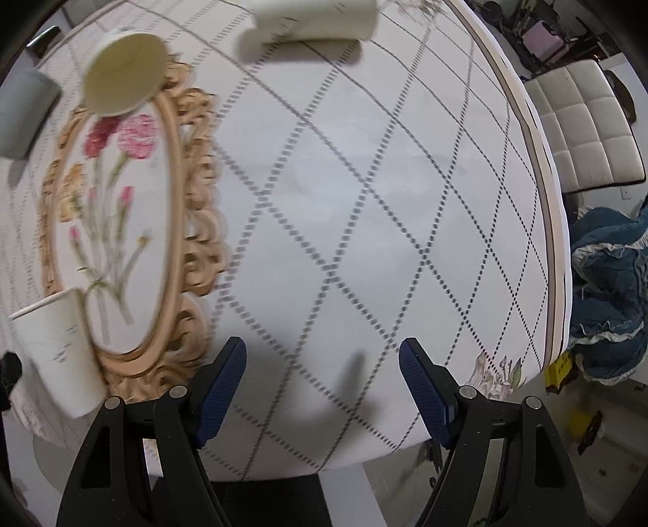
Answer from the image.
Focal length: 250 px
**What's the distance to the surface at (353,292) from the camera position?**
approximately 157 mm

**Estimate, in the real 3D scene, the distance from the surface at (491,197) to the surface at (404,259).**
approximately 104 mm

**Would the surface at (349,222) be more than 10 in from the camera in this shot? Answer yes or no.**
no

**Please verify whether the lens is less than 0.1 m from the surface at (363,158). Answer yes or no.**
no

